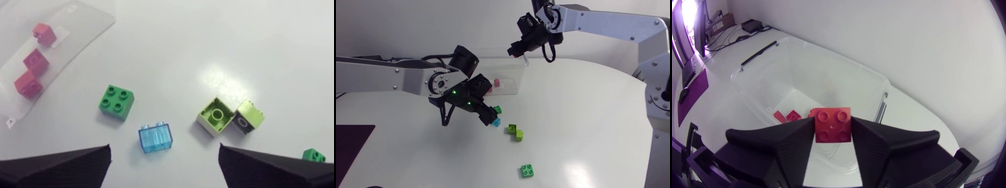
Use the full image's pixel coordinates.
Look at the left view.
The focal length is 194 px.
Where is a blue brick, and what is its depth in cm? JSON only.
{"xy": [155, 136], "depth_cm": 19.1}
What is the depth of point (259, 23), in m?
0.303
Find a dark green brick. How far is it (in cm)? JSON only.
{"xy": [117, 100], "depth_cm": 21.9}
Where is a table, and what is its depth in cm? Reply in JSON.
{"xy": [284, 54], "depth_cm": 27.6}
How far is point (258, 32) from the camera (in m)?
0.294
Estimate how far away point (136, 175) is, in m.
0.203
